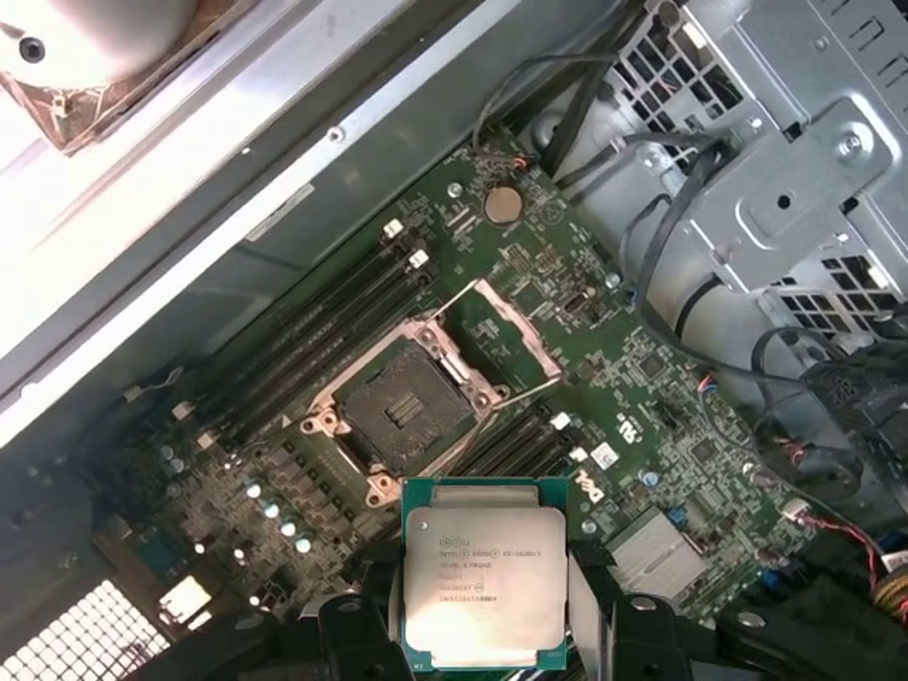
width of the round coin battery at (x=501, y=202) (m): 0.02
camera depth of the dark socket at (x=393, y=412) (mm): 315
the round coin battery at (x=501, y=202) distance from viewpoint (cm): 31
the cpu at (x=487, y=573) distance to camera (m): 0.14
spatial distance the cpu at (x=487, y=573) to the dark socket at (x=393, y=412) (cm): 18
